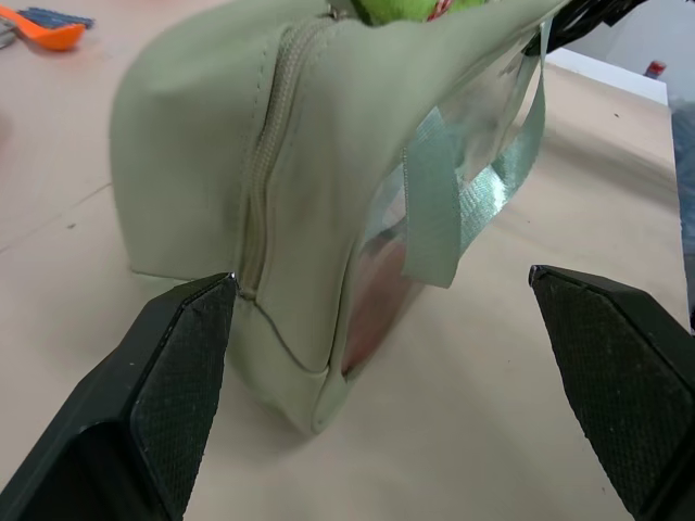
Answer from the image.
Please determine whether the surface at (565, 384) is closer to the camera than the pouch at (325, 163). Yes.
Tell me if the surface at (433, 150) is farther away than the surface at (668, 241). No.
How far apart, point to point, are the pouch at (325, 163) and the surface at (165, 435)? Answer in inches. Approximately 2.8 inches.
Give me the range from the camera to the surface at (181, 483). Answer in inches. Approximately 2.7 inches.
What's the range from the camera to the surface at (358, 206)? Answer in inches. Approximately 4.2 inches.
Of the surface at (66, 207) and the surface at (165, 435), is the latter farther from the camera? No.
